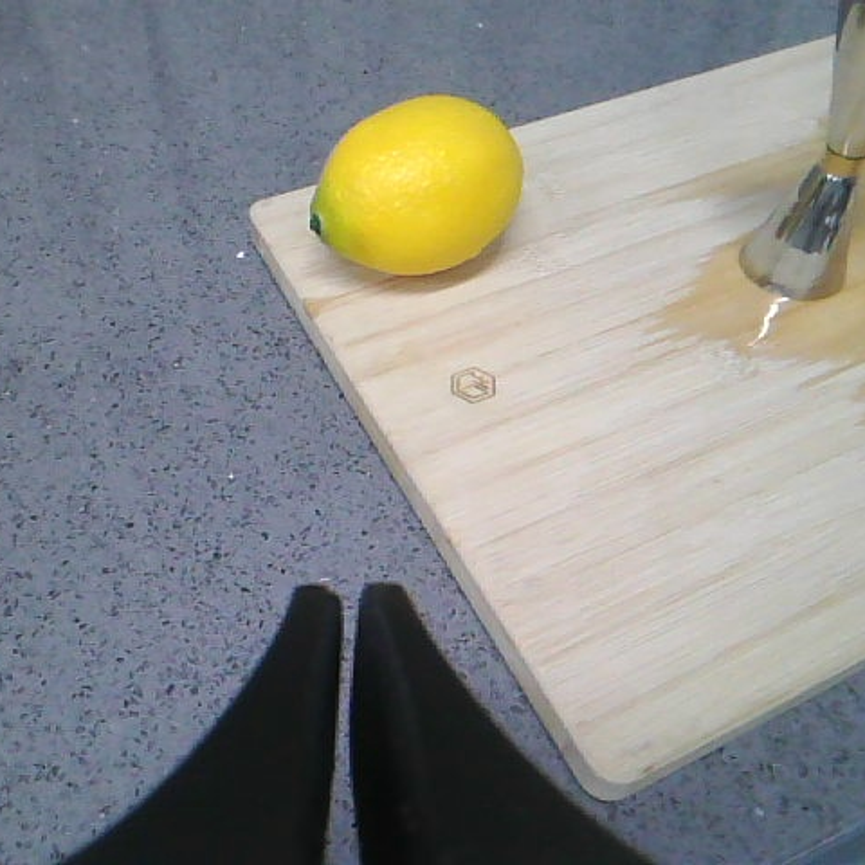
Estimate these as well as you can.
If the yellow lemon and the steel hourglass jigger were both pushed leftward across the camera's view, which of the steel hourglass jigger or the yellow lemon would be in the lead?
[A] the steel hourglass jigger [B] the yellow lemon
B
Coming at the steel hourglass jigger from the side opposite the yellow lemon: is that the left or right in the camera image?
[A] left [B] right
B
